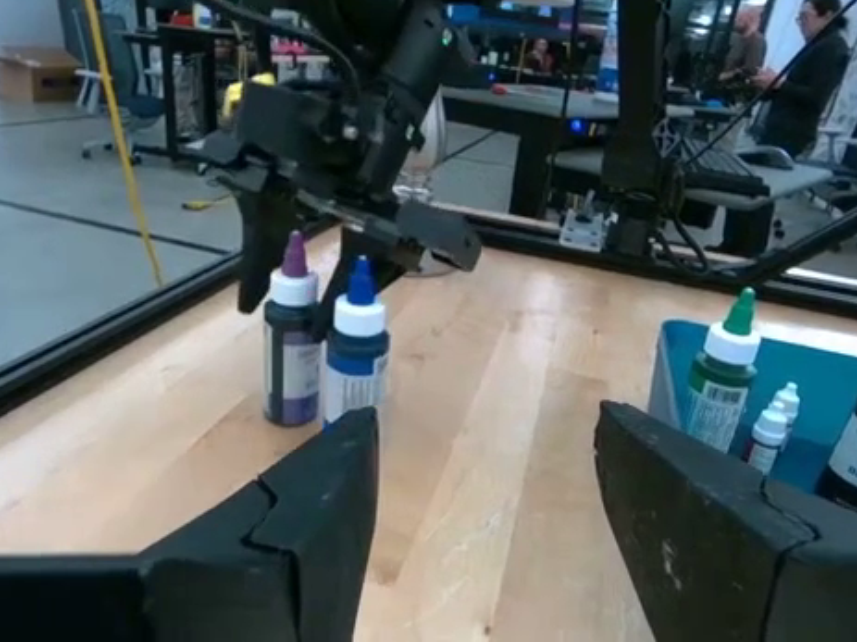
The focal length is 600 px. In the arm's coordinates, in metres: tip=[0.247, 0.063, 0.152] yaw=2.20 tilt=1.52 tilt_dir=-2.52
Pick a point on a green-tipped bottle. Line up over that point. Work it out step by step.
Green-tipped bottle: at (726, 369)
Where the gripper would land: below the picture
Error right in the picture ≈ 0.162 m
Error up in the picture ≈ 0.197 m
Picture right, in the arm's axes = (cos(yaw), sin(yaw)) = (cos(2.20), sin(2.20)) = (-0.589, 0.808)
Picture up, in the arm's axes = (-sin(yaw), cos(yaw)) = (-0.808, -0.589)
Move = error right × picture right + error up × picture up = 0.162 × (-0.589, 0.808) + 0.197 × (-0.808, -0.589) = (-0.255, 0.015) m
Target = tip + move = (0.247, 0.063) + (-0.255, 0.015) = (-0.008, 0.078) m
Length of the move = √((-0.255)² + 0.015²) = 0.255 m
Lined up before the move (within 0.02 m)? 0.255 ≥ 0.02, so no
